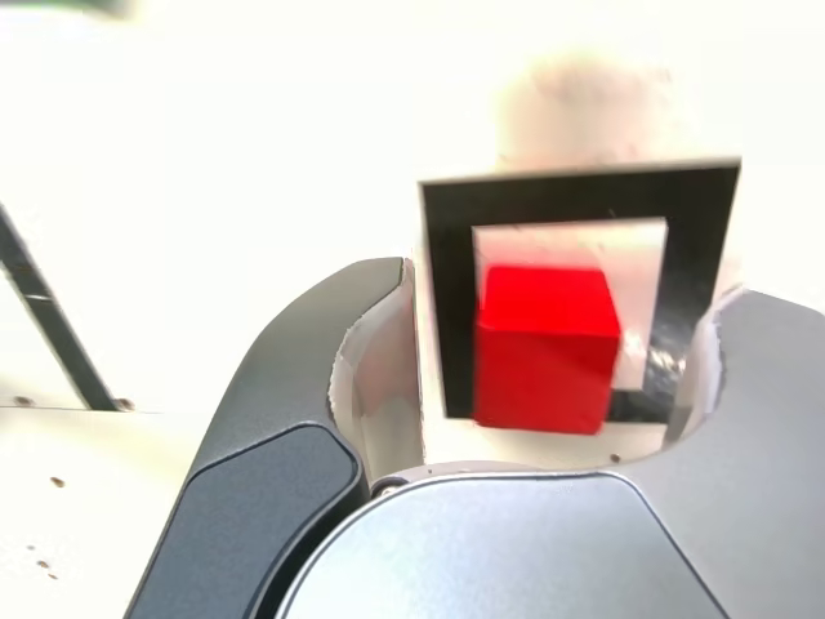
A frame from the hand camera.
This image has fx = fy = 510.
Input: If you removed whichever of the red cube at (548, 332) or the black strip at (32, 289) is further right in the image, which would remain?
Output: The black strip
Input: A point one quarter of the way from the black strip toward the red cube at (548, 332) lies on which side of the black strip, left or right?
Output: Right
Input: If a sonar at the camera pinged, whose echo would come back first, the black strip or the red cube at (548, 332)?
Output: The red cube
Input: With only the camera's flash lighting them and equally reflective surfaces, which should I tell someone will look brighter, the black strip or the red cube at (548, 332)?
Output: The red cube
